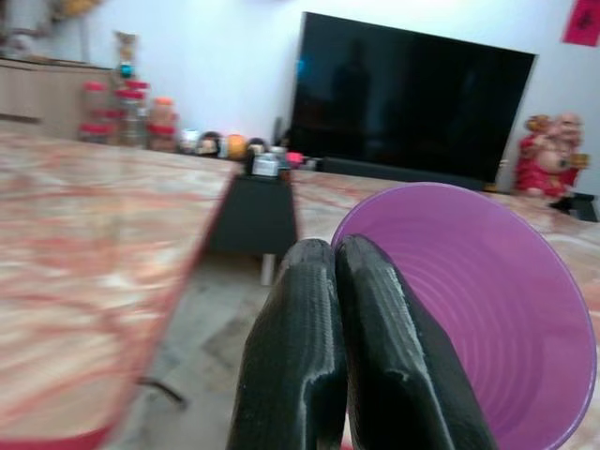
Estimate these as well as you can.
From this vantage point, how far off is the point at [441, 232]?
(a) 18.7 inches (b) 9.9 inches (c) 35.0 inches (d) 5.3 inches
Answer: d
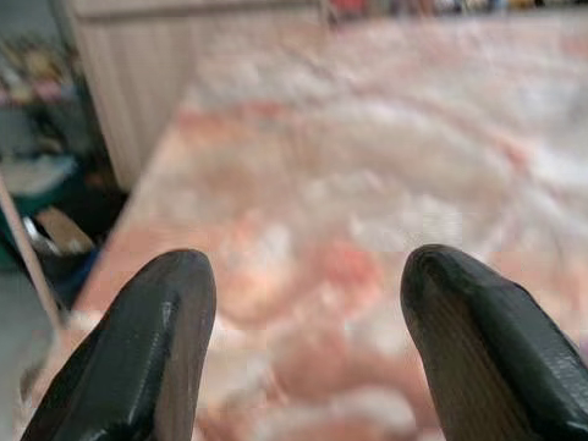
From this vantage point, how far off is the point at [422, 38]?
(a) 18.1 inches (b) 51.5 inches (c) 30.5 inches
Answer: c
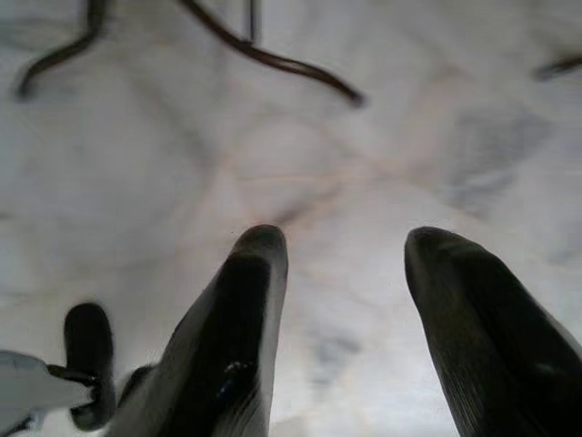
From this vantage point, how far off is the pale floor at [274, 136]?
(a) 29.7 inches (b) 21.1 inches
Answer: a
